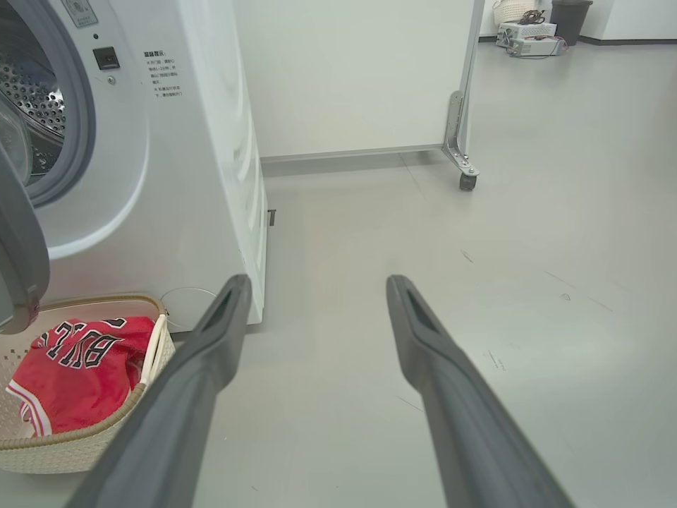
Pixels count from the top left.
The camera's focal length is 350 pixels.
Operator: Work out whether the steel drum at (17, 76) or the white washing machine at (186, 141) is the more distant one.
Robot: Of the pair the steel drum at (17, 76) and the white washing machine at (186, 141), the one farther out is the steel drum.
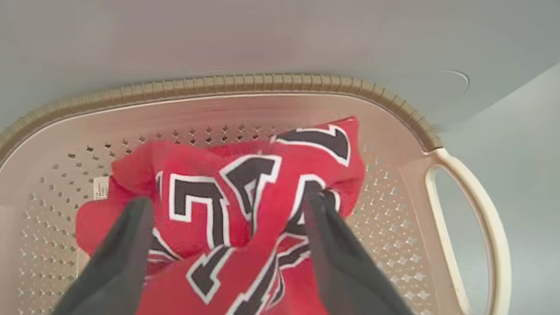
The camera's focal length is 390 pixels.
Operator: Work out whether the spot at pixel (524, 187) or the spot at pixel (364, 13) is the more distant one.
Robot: Of the pair the spot at pixel (524, 187) and the spot at pixel (364, 13), the one farther out is the spot at pixel (524, 187).
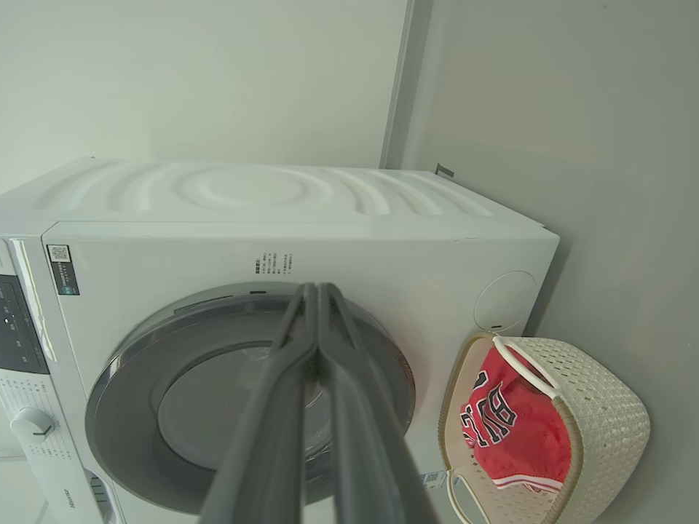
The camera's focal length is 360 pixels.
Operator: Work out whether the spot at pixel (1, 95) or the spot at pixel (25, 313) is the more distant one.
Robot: Of the pair the spot at pixel (1, 95) and the spot at pixel (25, 313), the one farther out is the spot at pixel (1, 95).
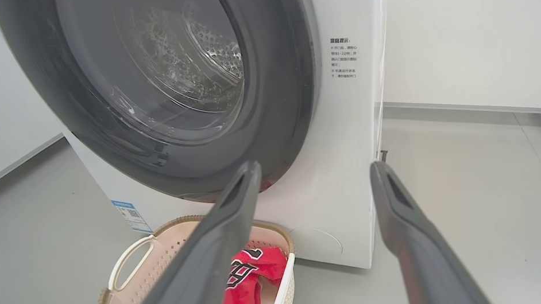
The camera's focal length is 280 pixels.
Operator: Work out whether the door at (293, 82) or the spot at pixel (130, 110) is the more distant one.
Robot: Of the pair the door at (293, 82) and the spot at pixel (130, 110), the one farther out is the spot at pixel (130, 110).
